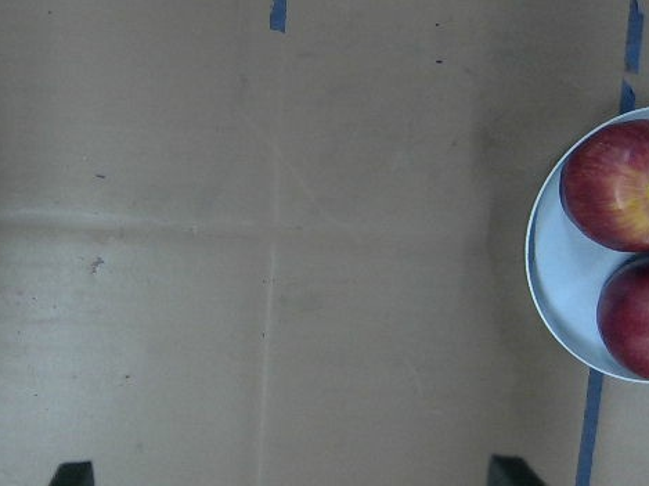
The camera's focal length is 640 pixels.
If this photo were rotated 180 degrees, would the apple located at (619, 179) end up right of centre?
No.
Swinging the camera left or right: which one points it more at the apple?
Right.
